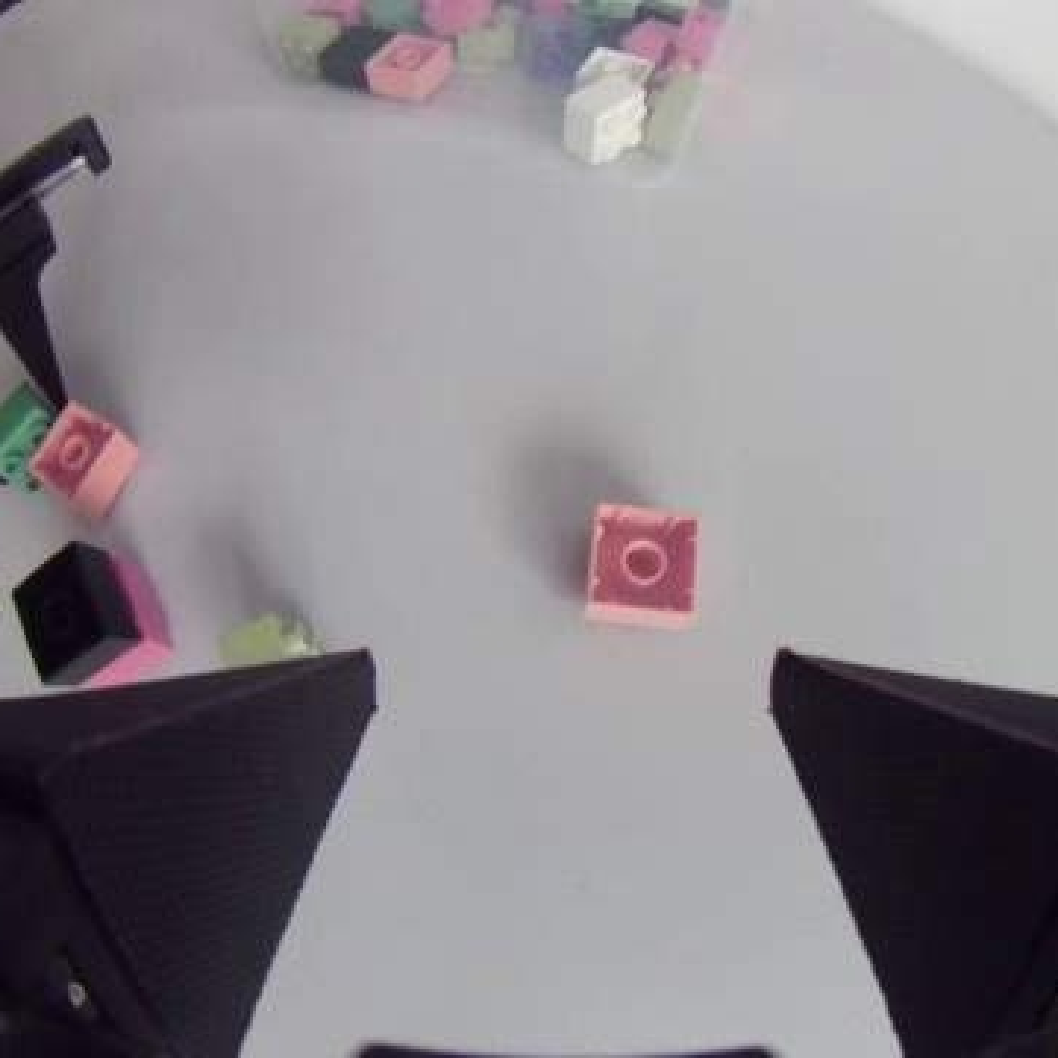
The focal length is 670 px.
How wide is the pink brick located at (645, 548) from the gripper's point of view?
3.1cm
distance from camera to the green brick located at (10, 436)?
17.8cm
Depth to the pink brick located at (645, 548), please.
19.8cm
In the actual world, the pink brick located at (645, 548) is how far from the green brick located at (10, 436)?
23.2cm
